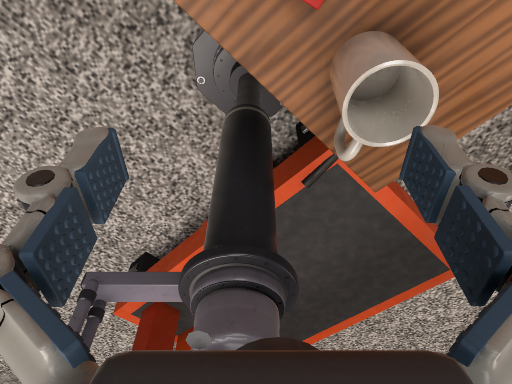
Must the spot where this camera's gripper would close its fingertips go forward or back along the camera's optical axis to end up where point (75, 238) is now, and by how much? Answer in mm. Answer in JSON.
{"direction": "back", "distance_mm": 34}

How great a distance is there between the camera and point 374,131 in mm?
333

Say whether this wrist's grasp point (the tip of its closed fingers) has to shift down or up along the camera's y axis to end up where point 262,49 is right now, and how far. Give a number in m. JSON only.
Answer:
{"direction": "up", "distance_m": 0.121}

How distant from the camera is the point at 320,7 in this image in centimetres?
32.8

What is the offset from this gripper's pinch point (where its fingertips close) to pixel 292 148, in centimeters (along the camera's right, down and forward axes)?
(13.9, -15.3, 128.5)

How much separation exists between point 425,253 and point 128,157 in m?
1.205

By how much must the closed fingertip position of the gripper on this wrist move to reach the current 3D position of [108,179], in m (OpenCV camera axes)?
(-0.053, 0.011, -0.014)

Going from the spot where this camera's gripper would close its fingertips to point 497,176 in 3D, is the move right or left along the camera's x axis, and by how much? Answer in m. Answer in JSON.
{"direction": "right", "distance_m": 0.066}

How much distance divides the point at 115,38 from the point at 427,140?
1.251m

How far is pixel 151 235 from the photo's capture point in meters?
1.735

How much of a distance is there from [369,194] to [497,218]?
45.40 inches

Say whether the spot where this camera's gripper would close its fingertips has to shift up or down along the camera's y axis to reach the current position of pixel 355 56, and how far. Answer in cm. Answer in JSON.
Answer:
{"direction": "up", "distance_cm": 9.8}

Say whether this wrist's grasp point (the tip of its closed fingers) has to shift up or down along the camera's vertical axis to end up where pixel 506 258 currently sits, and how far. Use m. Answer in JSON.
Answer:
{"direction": "down", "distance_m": 0.031}

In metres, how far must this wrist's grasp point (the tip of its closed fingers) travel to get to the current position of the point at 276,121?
1.237

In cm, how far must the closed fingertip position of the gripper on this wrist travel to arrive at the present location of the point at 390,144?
21.3

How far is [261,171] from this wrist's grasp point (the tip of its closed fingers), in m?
0.525

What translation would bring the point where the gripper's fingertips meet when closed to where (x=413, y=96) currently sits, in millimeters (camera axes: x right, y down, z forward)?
(138, -70, 189)

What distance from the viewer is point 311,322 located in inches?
66.62

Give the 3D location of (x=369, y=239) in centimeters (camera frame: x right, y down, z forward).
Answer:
(41.4, 17.3, 134.0)

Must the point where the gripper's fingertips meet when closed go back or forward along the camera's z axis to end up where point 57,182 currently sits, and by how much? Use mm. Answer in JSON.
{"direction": "back", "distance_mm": 33}
